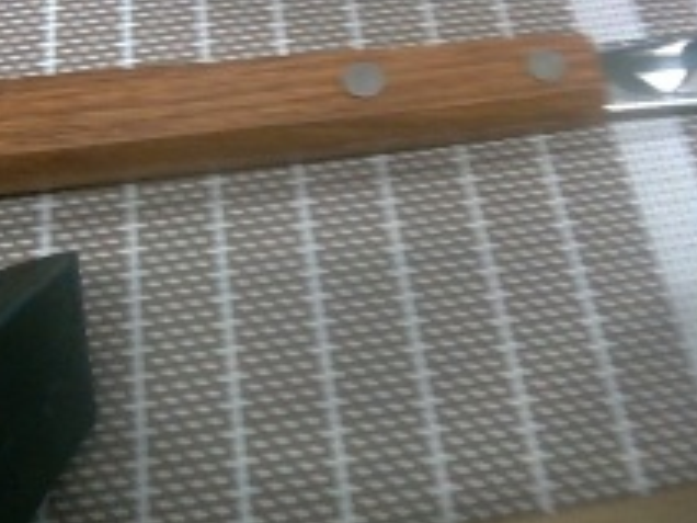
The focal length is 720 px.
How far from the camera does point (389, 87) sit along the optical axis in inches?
4.04

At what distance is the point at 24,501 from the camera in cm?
7.4

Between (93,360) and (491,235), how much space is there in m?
0.06

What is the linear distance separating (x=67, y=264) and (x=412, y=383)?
47mm

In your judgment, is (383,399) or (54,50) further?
(54,50)

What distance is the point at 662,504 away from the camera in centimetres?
9.1

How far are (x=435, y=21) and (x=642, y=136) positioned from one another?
0.129 feet

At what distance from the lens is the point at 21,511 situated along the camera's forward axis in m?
0.07

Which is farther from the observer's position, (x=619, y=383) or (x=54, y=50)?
(x=54, y=50)

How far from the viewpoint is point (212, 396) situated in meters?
0.10

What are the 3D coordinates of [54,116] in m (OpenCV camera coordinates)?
(-0.041, -0.020, 0.099)

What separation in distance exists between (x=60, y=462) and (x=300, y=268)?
0.04 meters

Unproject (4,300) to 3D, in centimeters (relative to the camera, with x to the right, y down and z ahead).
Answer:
(-3.5, 0.4, 7.4)

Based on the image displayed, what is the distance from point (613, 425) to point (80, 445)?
71mm

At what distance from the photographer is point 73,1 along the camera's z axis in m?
0.12

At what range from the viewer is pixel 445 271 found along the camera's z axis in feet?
0.34

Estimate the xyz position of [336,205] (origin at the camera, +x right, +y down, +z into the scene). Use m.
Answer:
(-0.002, -0.008, 0.108)

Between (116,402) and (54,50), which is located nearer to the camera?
(116,402)

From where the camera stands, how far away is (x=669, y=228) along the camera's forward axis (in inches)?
4.19

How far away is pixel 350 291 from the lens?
0.10 metres

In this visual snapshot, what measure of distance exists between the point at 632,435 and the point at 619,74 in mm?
57
